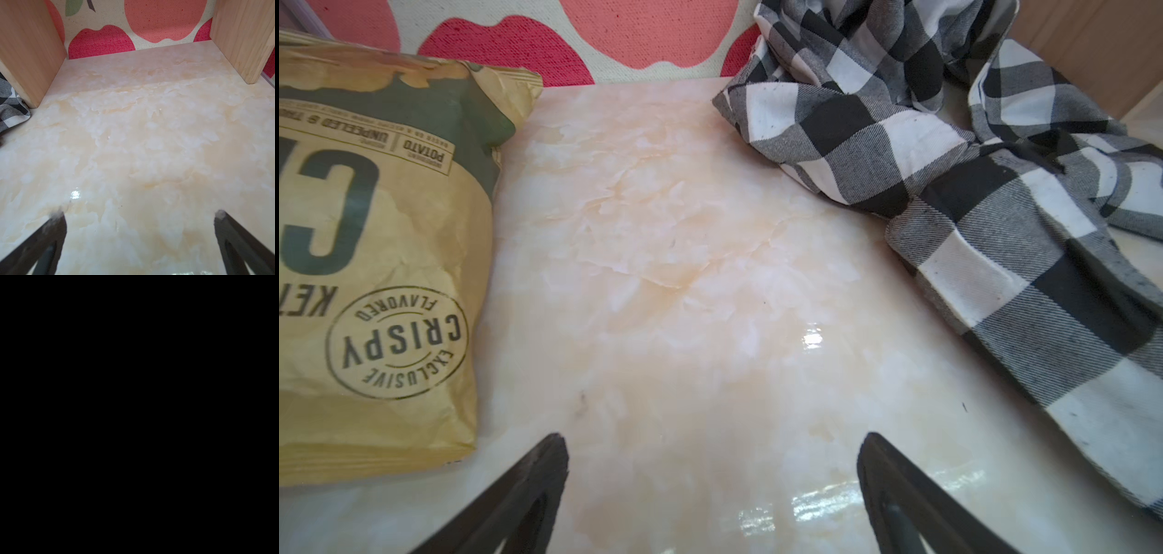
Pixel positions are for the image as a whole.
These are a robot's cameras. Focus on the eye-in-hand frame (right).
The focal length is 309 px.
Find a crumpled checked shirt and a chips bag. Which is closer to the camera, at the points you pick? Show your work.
Crumpled checked shirt: pixel (948, 168), depth ≈ 17.5 cm
Chips bag: pixel (375, 267), depth ≈ 13.2 cm
Depths: 13.2 < 17.5
Answer: chips bag
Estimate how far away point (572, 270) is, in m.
0.198
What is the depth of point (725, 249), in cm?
21.0
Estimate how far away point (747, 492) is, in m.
0.137
